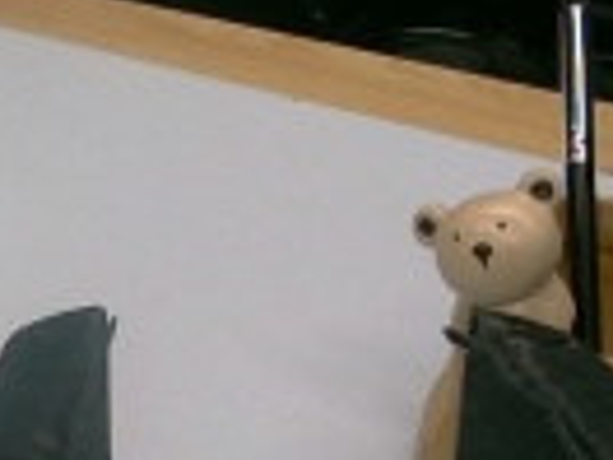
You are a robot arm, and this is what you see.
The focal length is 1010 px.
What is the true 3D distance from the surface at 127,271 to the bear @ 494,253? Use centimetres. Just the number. 19.4
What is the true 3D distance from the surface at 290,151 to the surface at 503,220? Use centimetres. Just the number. 23.7
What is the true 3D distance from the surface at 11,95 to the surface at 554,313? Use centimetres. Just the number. 35.3
